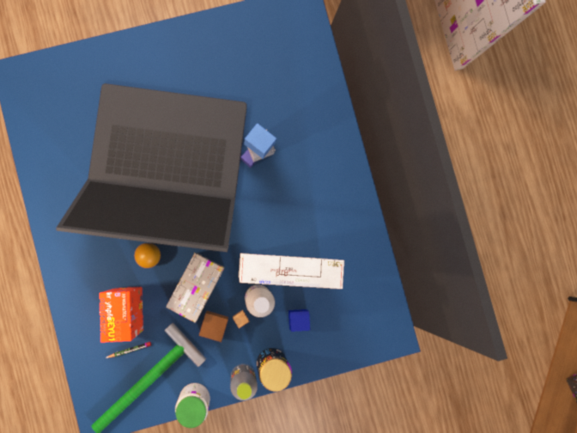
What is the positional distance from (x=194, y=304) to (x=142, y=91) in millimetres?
501

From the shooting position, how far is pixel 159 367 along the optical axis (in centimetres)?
122.0

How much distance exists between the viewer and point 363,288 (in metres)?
1.300

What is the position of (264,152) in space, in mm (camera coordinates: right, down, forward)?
(-51, -132, 1151)

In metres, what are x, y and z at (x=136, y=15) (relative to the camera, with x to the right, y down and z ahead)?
(-0.539, -0.712, 1.955)

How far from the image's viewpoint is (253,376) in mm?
1176

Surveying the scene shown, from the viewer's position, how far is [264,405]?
1912 millimetres

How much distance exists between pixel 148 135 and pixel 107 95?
131 mm

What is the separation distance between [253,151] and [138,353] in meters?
0.522

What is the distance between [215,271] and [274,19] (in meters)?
0.611

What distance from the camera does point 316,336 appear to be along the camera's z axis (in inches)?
50.51

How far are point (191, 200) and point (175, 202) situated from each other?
38mm

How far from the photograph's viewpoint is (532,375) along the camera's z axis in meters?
2.009

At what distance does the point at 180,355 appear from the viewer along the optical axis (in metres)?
1.231

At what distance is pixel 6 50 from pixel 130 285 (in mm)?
1172

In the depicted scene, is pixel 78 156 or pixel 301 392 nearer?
pixel 78 156

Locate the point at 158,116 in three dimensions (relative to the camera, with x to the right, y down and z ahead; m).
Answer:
(-0.299, -0.230, 1.268)

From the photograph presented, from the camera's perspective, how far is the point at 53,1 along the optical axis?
193.0 centimetres

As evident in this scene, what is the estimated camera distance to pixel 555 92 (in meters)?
2.084
